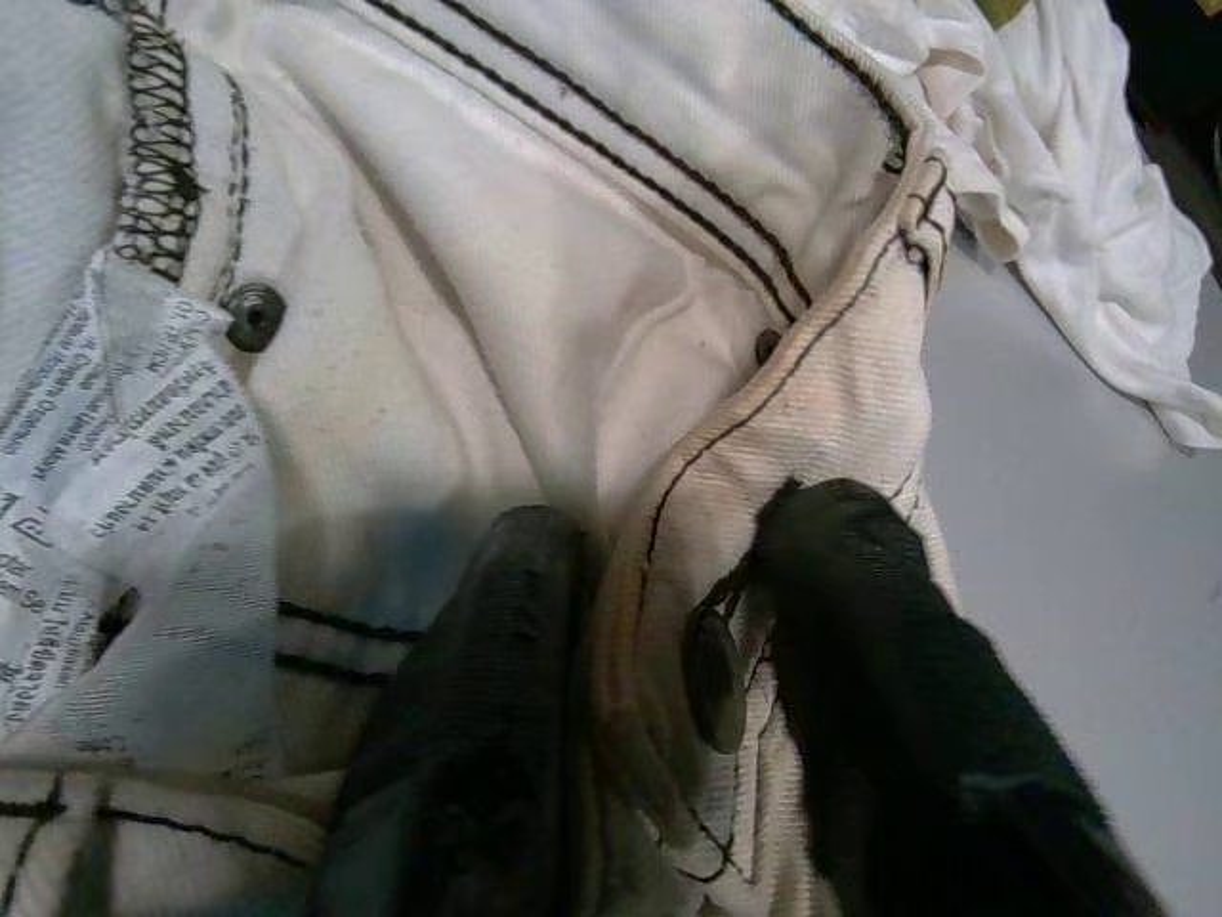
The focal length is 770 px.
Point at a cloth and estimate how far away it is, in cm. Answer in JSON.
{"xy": [531, 224], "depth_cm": 11.3}
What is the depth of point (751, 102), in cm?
11.3
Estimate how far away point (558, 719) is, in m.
0.064
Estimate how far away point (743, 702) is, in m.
0.084
